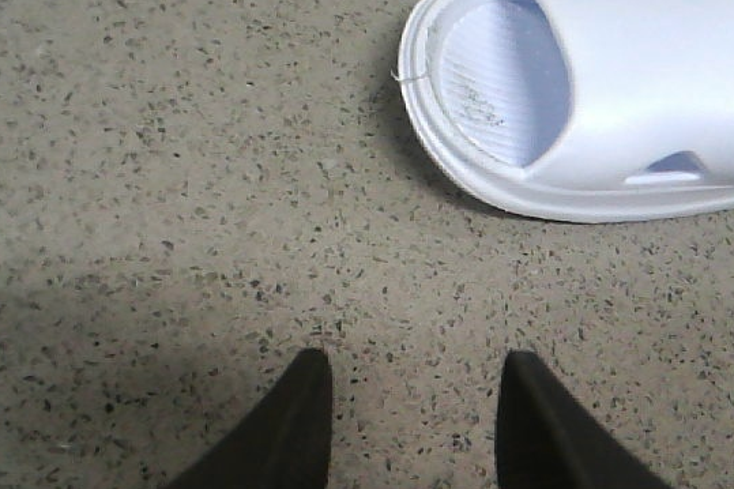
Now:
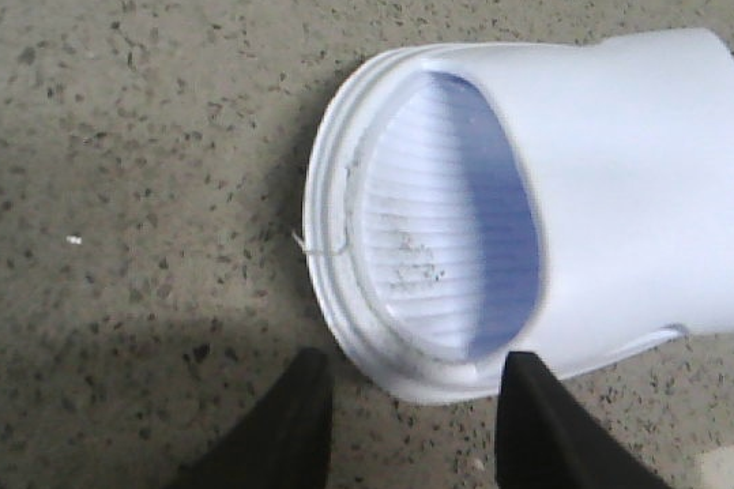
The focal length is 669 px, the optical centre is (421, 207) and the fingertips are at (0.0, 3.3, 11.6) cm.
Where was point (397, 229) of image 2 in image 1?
[466, 85]
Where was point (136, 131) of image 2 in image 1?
[288, 27]
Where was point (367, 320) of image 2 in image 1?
[440, 119]
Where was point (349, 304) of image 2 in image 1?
[428, 108]
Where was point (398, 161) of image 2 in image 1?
[466, 45]
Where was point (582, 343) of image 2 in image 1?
[606, 152]
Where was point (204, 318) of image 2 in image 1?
[332, 143]
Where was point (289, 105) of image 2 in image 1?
[390, 21]
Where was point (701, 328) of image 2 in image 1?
[712, 162]
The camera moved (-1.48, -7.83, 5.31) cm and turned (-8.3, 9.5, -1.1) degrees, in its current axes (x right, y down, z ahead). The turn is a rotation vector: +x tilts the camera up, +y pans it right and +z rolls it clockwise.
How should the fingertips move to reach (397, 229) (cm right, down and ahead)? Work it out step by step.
Match in image 1: (466, 85)
Lens distortion: small
Corrected for the turn = (466, 85) rotated by (8.3, -9.5, 1.1) degrees = (358, -19)
Shift in y = -19 − 229 = -248 px
Pixels from centre = -19 − 207 = -226 px
Depth = (focal length × move down − pixels from centre × move ahead) / shift = (669 × (-7.83) − (-226) × 5.31) / (-248) = (-5238.27 − (-1200.06)) / (-248) = -4038.21 / (-248) = 16.3 cm
Right of the camera = (x − centre x) × depth / focal length = (397 − 421) × 16.3 / 669 = -0.6 cm
Down from the camera = (y − centre y) × depth / focal length = (229 − 207) × 16.3 / 669 = 0.5 cm
From the fingertips = (right, down, depth) − fingertips = (-0.6, 0.5, 16.3) − (0.0, 3.3, 11.6) = (-0.6, -2.8, 4.7) cm
Is that point where the fingertips would close? no
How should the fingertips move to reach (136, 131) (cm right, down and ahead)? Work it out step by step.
Match in image 1: (288, 27)
Lens distortion: small
Corrected for the turn = (288, 27) rotated by (8.3, -9.5, 1.1) degrees = (162, -98)
Shift in y = -98 − 131 = -229 px
Pixels from centre = -98 − 207 = -305 px
Depth = (focal length × move down − pixels from centre × move ahead) / shift = (669 × (-7.83) − (-305) × 5.31) / (-229) = (-5238.27 − (-1619.55)) / (-229) = -3618.72 / (-229) = 15.8 cm
Right of the camera = (x − centre x) × depth / focal length = (136 − 421) × 15.8 / 669 = -6.7 cm
Down from the camera = (y − centre y) × depth / focal length = (131 − 207) × 15.8 / 669 = -1.8 cm
From the fingertips = (right, down, depth) − fingertips = (-6.7, -1.8, 15.8) − (0.0, 3.3, 11.6) = (-6.7, -5.1, 4.2) cm
Is that point where the fingertips would close? no
